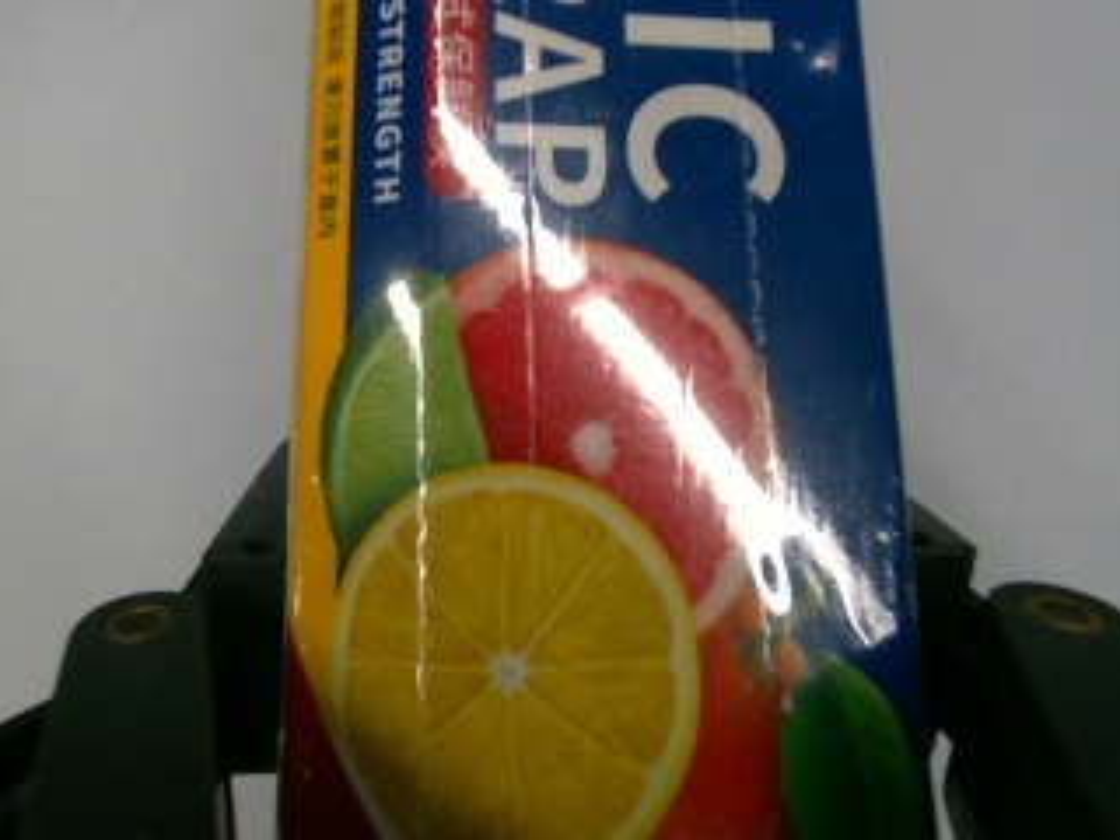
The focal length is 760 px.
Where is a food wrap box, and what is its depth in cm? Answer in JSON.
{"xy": [603, 656], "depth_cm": 6.5}
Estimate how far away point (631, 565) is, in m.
0.067
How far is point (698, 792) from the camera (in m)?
0.063
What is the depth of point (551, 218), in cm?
7.4
